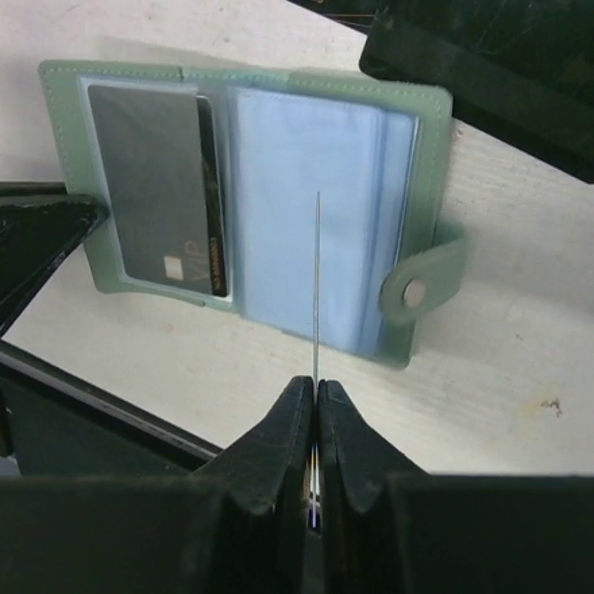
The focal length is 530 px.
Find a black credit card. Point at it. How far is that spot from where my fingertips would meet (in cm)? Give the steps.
Where the fingertips would meet: at (314, 389), depth ≈ 14.9 cm
Black credit card: at (155, 134), depth ≈ 20.4 cm
Ahead = object depth - fingertip depth = 20.4 - 14.9 = 5.5 cm
Right of the fingertips ≈ -6.2 cm
Down from the fingertips ≈ -9.1 cm
Straight-line distance = sqrt(ahead^2 + right^2 + down^2) = sqrt(5.5^2 + (-6.2)^2 + (-9.1)^2) = 12.3 cm
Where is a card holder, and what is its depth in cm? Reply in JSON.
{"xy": [374, 154], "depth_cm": 17.3}
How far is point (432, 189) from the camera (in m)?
0.18
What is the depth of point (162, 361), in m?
0.29
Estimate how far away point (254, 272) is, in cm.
22.0
